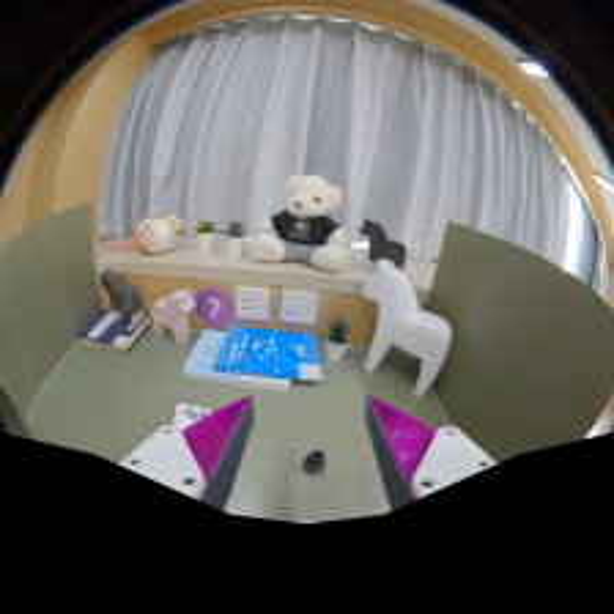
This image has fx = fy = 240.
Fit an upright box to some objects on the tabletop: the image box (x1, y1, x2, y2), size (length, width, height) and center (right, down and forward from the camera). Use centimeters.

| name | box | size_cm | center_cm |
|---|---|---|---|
| small black object | [302, 450, 326, 474] | [3.1, 1.6, 5.9] | [0.9, 24.3, 30.8] |

